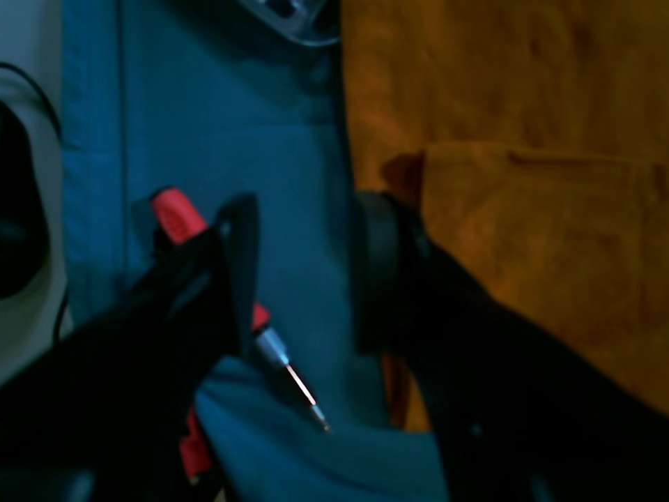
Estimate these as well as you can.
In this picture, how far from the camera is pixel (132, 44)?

Maybe 19.1 cm.

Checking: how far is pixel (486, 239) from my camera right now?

About 16.9 cm from the camera.

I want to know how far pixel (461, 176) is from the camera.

16.9 cm, roughly.

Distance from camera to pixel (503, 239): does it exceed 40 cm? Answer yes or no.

no

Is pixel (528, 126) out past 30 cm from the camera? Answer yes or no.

no

